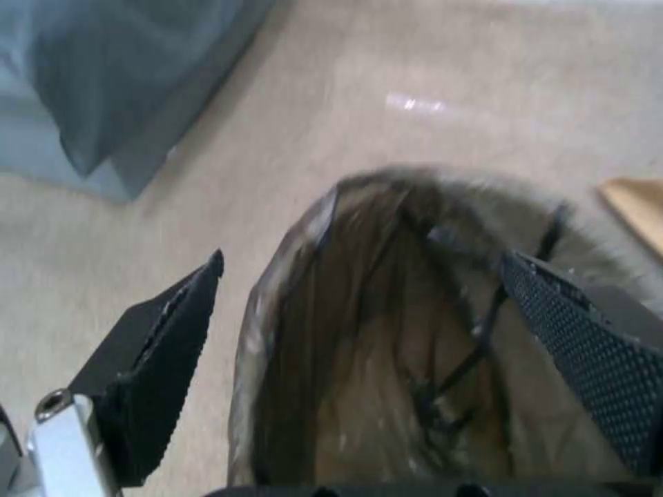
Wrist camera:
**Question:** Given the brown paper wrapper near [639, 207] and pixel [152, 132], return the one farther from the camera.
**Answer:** pixel [152, 132]

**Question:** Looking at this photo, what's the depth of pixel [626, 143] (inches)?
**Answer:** 26.5

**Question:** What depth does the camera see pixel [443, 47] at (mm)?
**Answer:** 891

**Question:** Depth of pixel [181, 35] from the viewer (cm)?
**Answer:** 62.5

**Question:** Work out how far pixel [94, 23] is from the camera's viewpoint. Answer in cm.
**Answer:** 46.5

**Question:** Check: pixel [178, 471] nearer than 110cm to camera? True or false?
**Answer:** True

